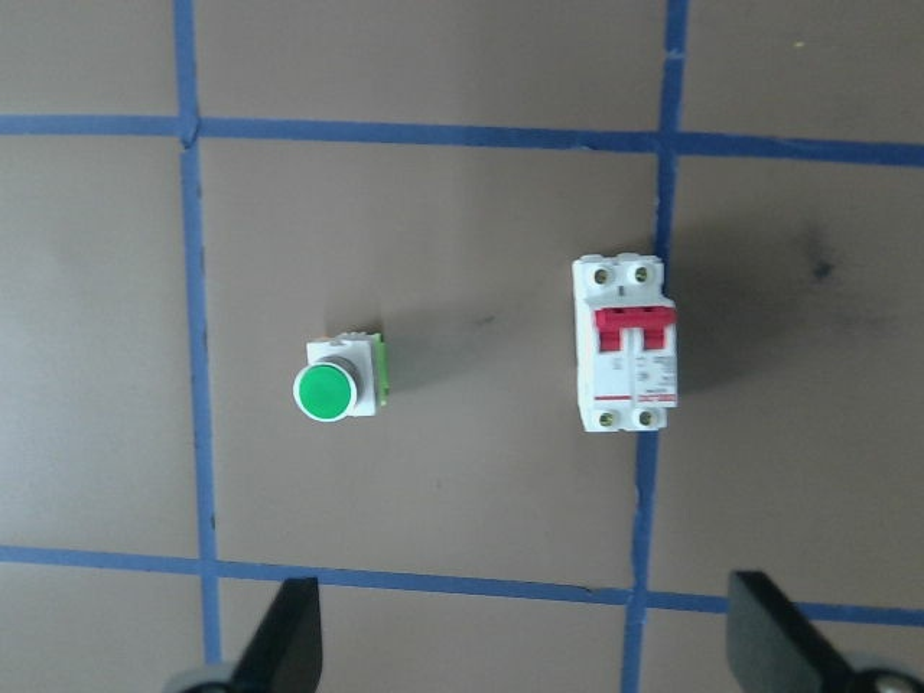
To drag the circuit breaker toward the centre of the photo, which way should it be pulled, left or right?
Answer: left
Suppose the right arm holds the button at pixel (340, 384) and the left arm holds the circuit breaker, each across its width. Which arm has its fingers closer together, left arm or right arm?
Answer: right arm
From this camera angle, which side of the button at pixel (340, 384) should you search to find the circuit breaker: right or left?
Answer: right
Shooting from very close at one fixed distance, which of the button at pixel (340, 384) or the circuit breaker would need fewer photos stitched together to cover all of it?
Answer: the button
